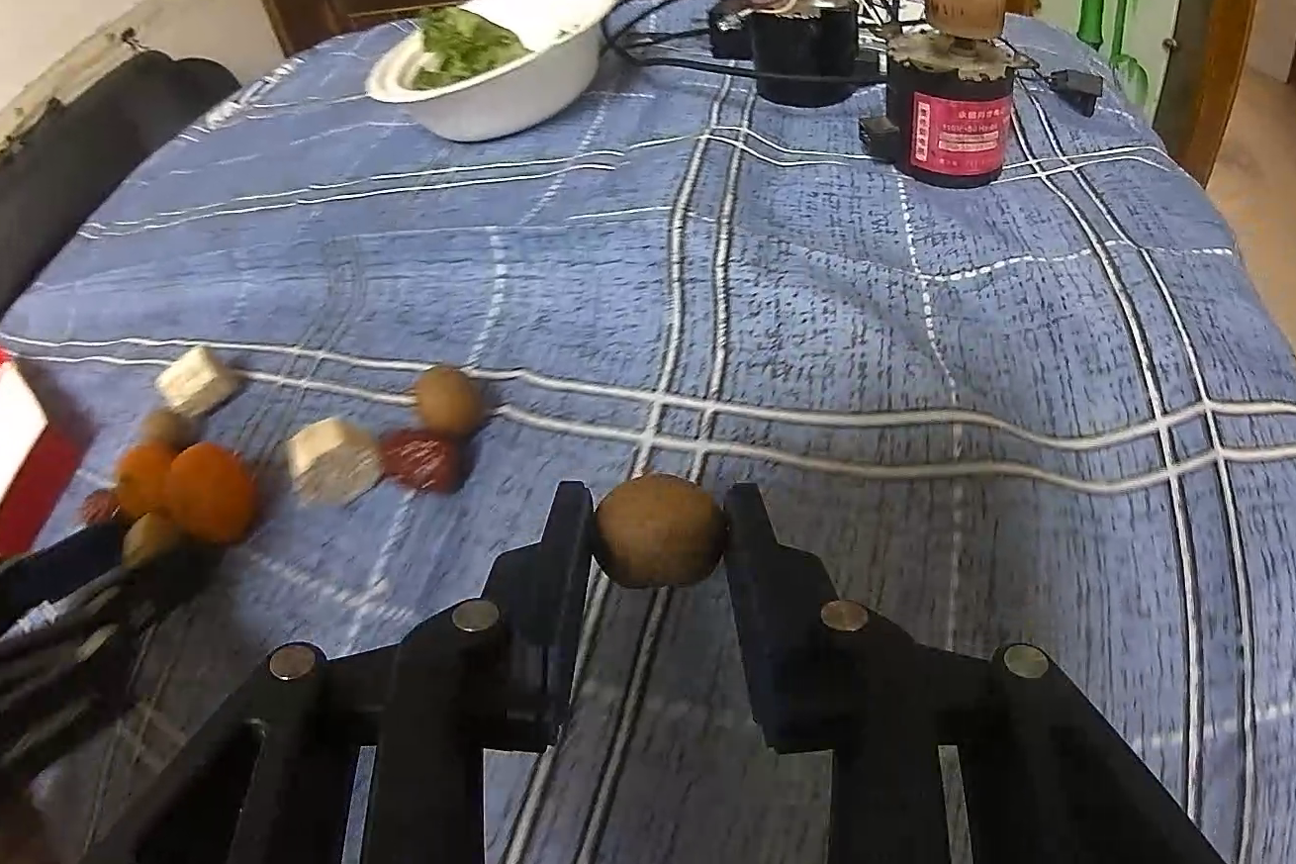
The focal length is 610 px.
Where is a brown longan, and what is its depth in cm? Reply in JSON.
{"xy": [661, 529], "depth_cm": 10.5}
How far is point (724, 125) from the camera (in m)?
0.287
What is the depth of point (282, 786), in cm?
4.2
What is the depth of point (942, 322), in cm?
17.9
